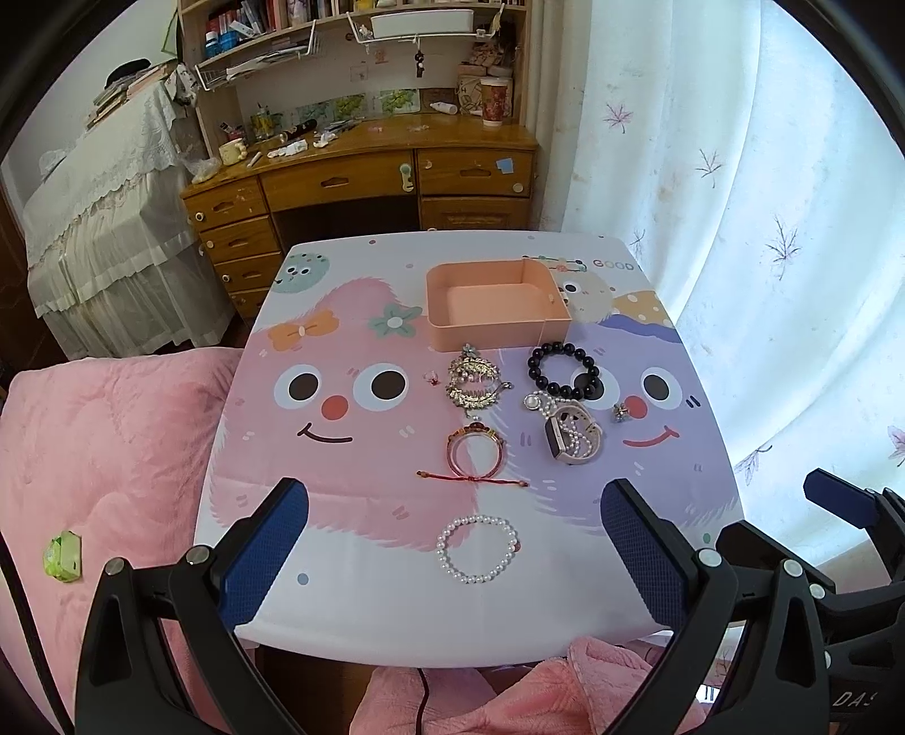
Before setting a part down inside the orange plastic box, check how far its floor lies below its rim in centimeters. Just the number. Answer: 4.5
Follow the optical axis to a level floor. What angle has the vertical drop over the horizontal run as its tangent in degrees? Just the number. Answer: 53
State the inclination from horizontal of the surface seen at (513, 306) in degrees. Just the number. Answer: 1
